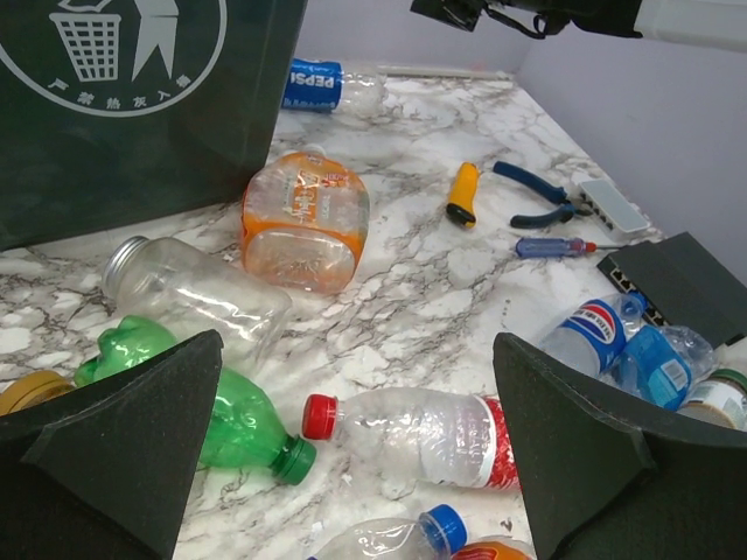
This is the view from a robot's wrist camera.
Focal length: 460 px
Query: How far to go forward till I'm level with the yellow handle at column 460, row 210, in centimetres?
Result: 33.3 cm
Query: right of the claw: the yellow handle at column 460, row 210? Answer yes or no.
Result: yes
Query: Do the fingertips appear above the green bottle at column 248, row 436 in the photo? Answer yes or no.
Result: yes
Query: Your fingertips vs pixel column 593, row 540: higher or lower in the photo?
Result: higher
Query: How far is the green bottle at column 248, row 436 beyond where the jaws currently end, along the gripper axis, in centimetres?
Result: 3.3 cm
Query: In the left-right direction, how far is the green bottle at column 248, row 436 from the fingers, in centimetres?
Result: 7.7 cm to the left
